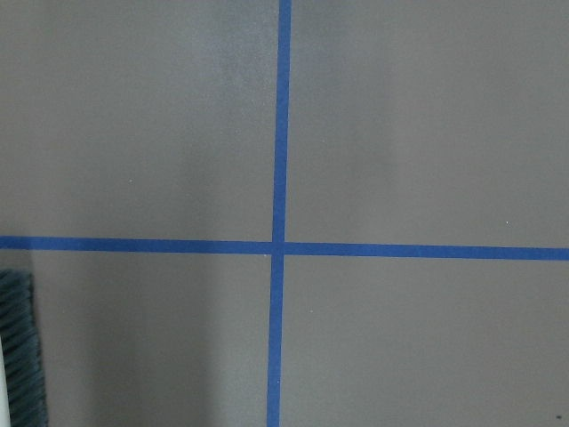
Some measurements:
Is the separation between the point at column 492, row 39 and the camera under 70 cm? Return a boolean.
true

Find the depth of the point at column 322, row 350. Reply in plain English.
Seen from the camera, the point at column 322, row 350 lies at a depth of 32.3 cm.

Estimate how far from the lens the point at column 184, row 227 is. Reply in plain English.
From the lens, the point at column 184, row 227 is about 32.1 cm away.

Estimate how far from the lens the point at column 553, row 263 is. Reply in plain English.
The depth of the point at column 553, row 263 is 33.6 cm.

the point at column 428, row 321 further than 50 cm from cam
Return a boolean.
false

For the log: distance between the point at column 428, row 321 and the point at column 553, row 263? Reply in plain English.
Straight-line distance, the point at column 428, row 321 to the point at column 553, row 263: 11.5 cm.

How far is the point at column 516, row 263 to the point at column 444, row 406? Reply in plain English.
Measured point to point, the point at column 516, row 263 and the point at column 444, row 406 are 12.8 cm apart.

